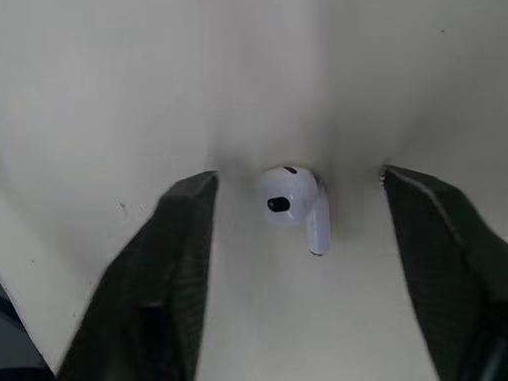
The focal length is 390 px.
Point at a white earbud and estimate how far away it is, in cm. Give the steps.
Position in the image: (293, 196)
Edge pixels: (263, 174), (330, 225)
Apparent size = sqrt((330 - 263)^2 + (225 - 174)^2) = 84 px
Real size ≈ 2.3 cm
Depth = focal length * real size / apparent size = 390 * 2.3 / 84 = 10.7 cm
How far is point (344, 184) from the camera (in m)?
0.102
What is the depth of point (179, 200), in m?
0.086
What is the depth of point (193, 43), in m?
0.091
